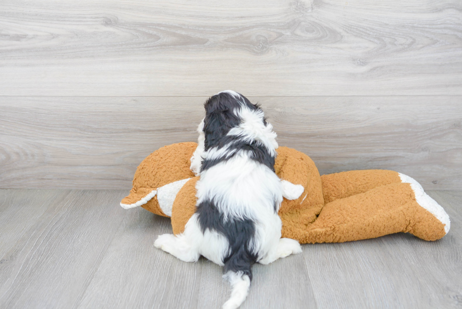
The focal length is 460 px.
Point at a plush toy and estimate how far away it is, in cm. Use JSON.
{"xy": [306, 208], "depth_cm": 85.1}
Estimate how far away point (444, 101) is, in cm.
98.9
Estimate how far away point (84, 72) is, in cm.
98.4
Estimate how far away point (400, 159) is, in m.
1.036
